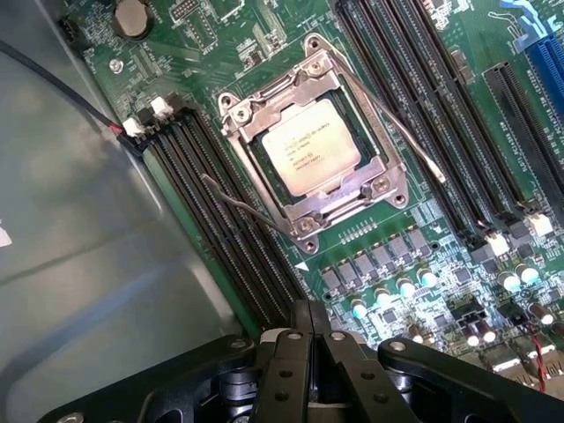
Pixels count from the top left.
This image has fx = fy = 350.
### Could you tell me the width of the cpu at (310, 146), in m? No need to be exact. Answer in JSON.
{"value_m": 0.04}

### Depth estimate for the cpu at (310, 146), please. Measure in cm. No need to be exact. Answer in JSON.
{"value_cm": 18}

